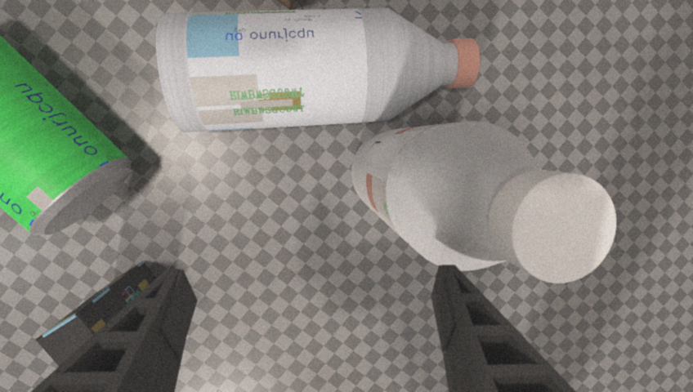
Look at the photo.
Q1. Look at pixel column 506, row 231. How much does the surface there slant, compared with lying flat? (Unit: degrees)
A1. around 90 deg

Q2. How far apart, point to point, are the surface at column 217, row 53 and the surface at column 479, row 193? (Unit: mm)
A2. around 153 millimeters

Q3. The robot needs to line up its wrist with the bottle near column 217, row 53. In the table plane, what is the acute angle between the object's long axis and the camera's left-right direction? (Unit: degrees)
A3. around 3 deg

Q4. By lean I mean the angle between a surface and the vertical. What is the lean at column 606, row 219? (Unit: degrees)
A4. around 90 deg

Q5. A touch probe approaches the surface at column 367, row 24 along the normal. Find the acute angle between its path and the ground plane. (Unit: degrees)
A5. around 58 deg

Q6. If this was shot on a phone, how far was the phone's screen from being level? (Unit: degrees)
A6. around 11 deg

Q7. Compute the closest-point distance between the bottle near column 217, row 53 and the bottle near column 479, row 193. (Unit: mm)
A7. around 7 millimeters

